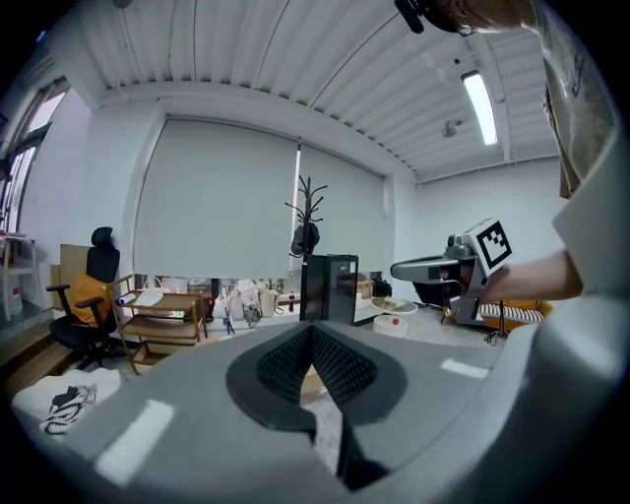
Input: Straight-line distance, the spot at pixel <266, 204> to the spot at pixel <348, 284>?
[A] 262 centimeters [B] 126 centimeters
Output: [B] 126 centimeters
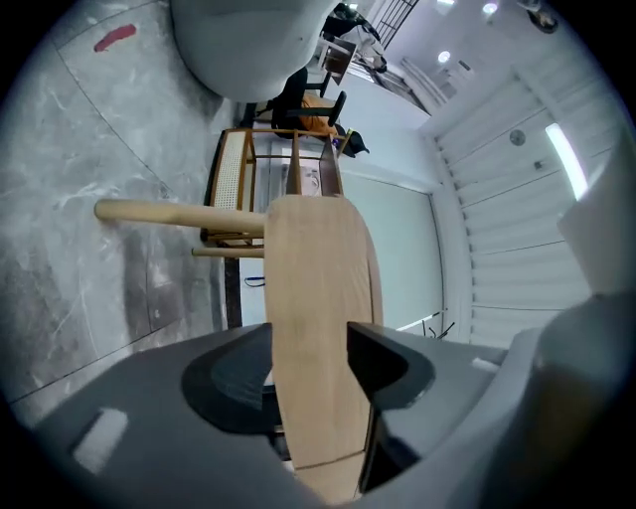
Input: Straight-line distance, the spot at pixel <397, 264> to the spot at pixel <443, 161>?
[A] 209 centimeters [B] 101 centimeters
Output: [A] 209 centimeters
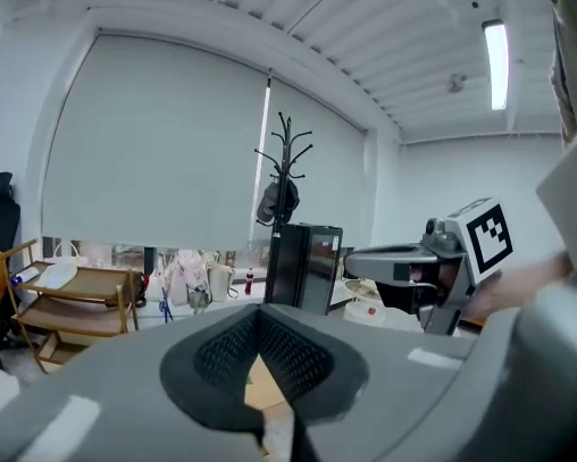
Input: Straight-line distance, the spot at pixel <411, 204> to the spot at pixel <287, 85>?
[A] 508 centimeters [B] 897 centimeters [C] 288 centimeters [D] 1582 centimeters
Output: [C] 288 centimeters
